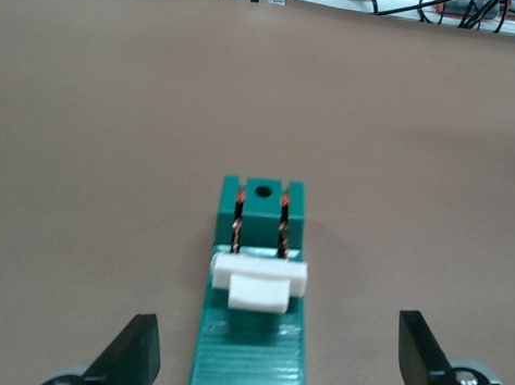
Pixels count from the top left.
Does the end effector need a leftward or rightward shift to align with the load switch located at [252, 306]?

Left

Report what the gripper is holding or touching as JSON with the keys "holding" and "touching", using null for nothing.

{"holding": null, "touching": null}

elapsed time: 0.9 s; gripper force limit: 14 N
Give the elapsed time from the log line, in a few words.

0.9 s

Looking at this photo, what's the depth of the load switch located at [252, 306]? No need to be exact.

Roughly 6 in

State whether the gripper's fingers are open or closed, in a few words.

Open, spread wide apart

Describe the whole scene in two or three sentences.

A green device with a white crosspiece and copper-coloured metal parts sits on a plain brownish surface. Two dark gripper fingers show at the lower left and lower right edges. Some black cables and a bit of red are visible in the top right corner.

